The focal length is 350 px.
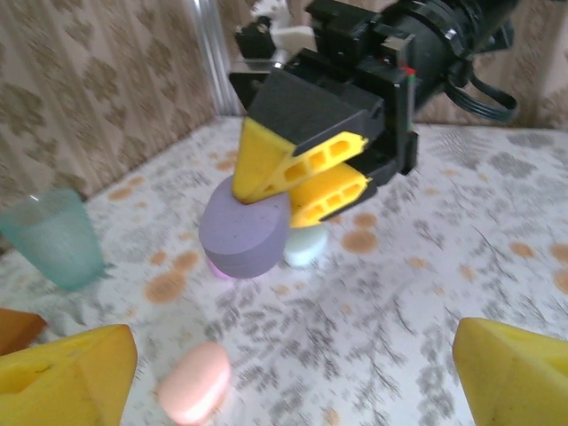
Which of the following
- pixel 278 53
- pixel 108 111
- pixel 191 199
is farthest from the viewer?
pixel 108 111

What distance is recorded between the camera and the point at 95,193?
1.953 ft

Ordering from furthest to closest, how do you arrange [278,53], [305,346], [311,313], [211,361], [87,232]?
[87,232]
[311,313]
[305,346]
[211,361]
[278,53]

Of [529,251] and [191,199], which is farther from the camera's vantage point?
[191,199]

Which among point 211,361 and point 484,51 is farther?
point 211,361

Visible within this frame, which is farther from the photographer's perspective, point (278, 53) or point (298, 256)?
point (298, 256)

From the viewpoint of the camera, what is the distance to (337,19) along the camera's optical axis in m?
0.160

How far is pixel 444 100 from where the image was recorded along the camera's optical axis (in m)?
0.639

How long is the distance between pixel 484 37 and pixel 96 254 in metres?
0.416

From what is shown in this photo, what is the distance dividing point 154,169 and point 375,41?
0.556 meters

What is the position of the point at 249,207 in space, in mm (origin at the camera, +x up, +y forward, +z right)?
(3, 164, -18)

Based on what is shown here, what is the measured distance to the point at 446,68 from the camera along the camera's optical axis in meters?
0.186

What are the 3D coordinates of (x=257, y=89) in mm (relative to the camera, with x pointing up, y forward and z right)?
(84, 232, -20)

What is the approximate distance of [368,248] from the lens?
382mm

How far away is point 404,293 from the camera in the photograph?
1.064 ft

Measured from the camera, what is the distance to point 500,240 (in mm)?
362

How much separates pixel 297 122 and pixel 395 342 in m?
0.214

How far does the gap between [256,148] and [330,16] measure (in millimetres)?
73

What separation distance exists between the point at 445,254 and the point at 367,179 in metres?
0.216

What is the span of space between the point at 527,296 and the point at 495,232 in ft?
0.295

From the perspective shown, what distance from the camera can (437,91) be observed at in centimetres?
19.1

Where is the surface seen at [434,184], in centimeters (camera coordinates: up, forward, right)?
(4.0, 46.6, 19.9)

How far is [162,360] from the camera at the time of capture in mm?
301
